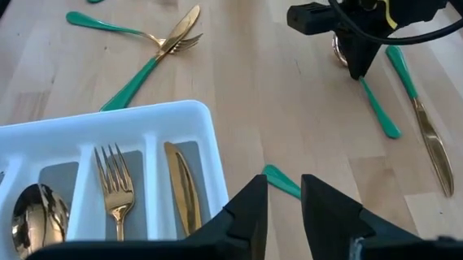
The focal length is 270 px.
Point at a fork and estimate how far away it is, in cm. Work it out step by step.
Pixel: (115, 191)
Edges: (109, 145), (124, 222)
Apparent size = sqrt((124 - 109)^2 + (222 - 145)^2) = 78 px
Real size ≈ 7.7 cm
Depth = focal length * real size / apparent size = 270 * 7.7 / 78 = 26.7 cm
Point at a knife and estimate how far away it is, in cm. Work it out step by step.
Pixel: (183, 191)
Edges: (173, 190), (195, 185)
Apparent size = sqrt((195 - 173)^2 + (190 - 185)^2) = 23 px
Real size ≈ 2.0 cm
Depth = focal length * real size / apparent size = 270 * 2.0 / 23 = 23.5 cm
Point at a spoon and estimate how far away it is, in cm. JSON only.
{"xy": [28, 219], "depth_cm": 20.9}
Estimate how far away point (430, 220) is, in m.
0.266
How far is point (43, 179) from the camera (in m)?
0.250
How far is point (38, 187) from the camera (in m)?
0.216
